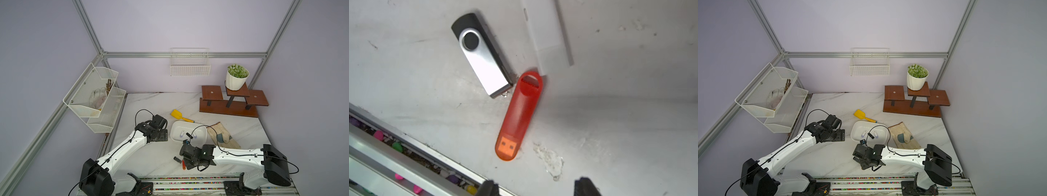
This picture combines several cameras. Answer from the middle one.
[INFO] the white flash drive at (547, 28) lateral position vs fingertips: right: 0.6 centimetres
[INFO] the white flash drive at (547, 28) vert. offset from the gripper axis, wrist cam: up: 5.2 centimetres
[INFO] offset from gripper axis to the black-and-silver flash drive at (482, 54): left: 3.6 centimetres, up: 3.6 centimetres
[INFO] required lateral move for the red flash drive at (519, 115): left
